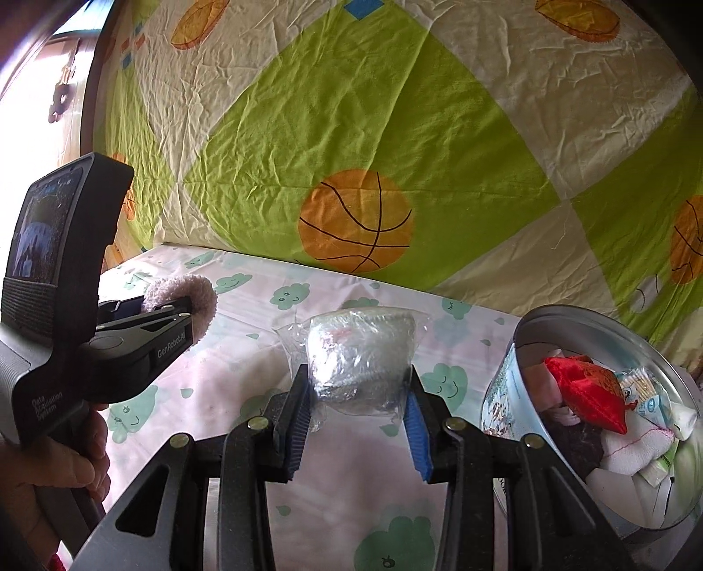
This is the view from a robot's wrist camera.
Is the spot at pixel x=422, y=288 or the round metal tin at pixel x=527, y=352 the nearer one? round metal tin at pixel x=527, y=352
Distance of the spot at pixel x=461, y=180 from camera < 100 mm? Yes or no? No.
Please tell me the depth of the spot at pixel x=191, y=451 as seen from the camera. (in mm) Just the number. 61
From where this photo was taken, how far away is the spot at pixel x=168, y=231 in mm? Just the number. 433
